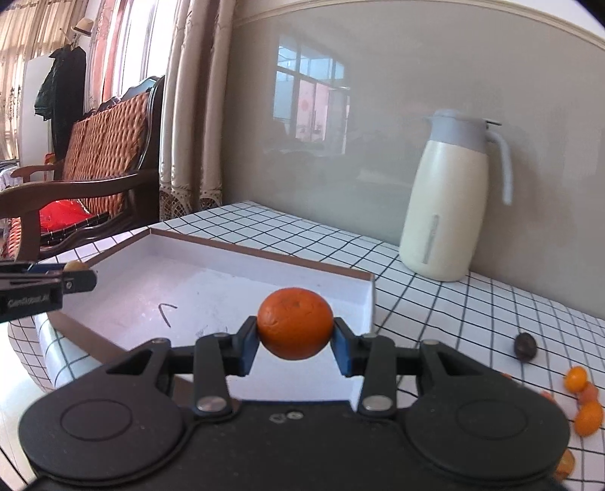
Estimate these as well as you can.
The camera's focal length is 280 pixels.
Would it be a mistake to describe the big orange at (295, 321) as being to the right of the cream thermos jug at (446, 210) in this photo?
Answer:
Yes
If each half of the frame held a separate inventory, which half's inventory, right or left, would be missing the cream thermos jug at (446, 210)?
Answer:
Left
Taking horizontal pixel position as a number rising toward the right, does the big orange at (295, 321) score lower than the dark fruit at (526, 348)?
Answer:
Yes
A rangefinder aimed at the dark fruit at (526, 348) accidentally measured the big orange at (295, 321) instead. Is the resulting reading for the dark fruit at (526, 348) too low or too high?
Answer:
Too low
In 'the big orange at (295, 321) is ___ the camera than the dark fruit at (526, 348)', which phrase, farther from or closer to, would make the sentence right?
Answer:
Closer to
